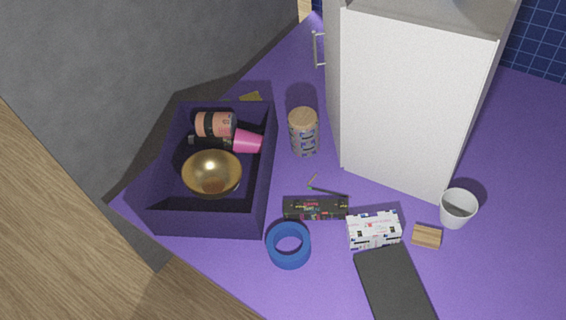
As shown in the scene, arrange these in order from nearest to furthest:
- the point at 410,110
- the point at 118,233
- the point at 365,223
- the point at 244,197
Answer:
the point at 410,110 < the point at 365,223 < the point at 244,197 < the point at 118,233

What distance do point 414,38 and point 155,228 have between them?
2.570 ft

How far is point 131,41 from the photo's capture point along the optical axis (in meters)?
1.171

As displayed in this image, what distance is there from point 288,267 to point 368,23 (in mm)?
594

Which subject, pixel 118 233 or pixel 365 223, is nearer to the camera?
pixel 365 223

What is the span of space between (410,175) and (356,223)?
0.193 metres

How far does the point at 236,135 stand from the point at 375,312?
0.586 metres

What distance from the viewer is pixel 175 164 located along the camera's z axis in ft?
4.077

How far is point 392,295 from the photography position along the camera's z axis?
37.26 inches

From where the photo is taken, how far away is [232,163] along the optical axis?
114.0cm

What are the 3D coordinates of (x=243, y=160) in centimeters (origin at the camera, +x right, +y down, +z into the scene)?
(-11.9, 0.1, 126.6)

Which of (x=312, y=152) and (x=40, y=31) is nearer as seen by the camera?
(x=40, y=31)

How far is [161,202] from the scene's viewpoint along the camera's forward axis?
115.6cm

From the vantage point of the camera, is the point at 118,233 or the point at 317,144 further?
the point at 118,233

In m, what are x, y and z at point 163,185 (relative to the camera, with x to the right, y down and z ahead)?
(-0.334, 0.070, 1.167)

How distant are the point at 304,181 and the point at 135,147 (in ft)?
1.868

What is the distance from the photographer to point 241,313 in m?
1.612

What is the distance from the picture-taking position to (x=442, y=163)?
3.201 feet

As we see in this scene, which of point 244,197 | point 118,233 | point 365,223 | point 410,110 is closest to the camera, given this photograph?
point 410,110

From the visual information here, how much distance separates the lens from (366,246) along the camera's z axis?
103.9cm

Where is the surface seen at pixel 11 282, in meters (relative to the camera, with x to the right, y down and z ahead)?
(-1.176, 0.530, 1.801)

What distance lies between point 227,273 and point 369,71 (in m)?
0.599

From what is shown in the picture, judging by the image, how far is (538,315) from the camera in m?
0.912
